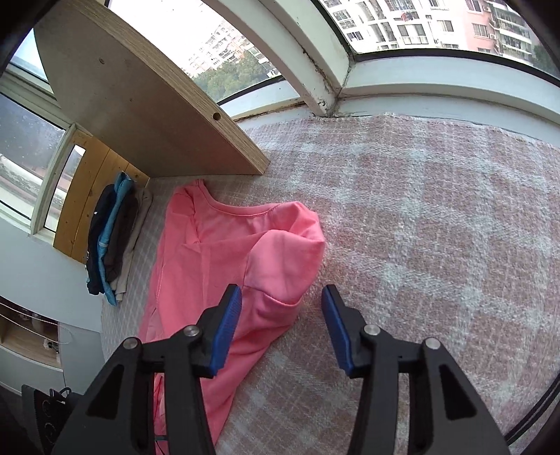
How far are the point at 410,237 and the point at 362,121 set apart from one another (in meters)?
0.094

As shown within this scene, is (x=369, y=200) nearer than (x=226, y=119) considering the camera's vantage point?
Yes

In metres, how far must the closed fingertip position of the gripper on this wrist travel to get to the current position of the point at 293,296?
0.020

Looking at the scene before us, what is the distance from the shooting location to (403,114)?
11.3cm

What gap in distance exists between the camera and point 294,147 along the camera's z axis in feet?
0.556

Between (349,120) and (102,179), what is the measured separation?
0.738m

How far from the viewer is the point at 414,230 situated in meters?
0.093

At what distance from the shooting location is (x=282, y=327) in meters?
0.119

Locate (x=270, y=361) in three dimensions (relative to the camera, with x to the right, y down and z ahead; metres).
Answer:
(-0.006, 0.079, 0.120)

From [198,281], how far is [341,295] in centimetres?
11.9

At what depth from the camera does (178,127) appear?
0.558 ft

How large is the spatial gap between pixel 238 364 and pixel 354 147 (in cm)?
16.6

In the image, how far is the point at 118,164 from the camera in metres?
0.525

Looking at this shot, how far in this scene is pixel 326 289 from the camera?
10.7cm

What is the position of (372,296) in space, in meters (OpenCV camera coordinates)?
(0.047, 0.030, 0.098)

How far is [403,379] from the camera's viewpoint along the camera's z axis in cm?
7.5

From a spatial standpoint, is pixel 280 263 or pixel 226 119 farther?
pixel 226 119

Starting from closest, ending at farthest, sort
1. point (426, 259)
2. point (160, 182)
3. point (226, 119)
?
point (426, 259) < point (226, 119) < point (160, 182)

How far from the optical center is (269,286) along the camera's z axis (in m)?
0.112

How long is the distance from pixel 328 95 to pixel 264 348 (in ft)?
0.668

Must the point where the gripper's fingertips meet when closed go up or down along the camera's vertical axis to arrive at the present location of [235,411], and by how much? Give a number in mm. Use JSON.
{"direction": "down", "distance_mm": 95}

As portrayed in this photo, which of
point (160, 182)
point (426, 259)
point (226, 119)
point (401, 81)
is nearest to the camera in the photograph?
point (426, 259)

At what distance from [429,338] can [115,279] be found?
0.560m

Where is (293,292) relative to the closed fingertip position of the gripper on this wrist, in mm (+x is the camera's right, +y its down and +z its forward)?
(6, -7, -18)

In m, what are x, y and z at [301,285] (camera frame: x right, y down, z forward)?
(0.012, 0.026, 0.111)

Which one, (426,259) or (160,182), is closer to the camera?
(426,259)

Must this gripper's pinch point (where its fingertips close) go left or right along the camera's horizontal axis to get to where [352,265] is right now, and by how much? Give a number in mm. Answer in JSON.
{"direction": "right", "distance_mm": 38}
